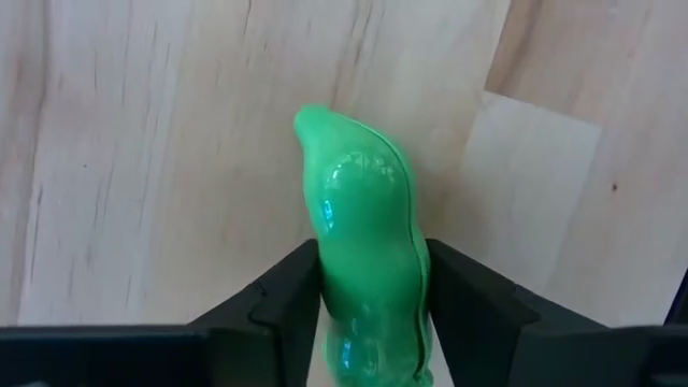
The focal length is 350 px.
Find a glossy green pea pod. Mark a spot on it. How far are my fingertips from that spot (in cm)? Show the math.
Where the fingertips would meet: pixel (378, 257), depth ≈ 11.0 cm
Glossy green pea pod: pixel (359, 184), depth ≈ 8.1 cm
Forward = object depth - fingertip depth = 8.1 - 11.0 = -2.9 cm
Right of the fingertips ≈ -0.7 cm
Down from the fingertips ≈ -2.2 cm
Straight-line distance = sqrt(forward^2 + right^2 + down^2) = sqrt((-2.9)^2 + (-0.7)^2 + (-2.2)^2) = 3.7 cm
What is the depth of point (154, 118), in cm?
9.7
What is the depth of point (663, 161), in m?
0.115
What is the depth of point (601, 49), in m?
0.106
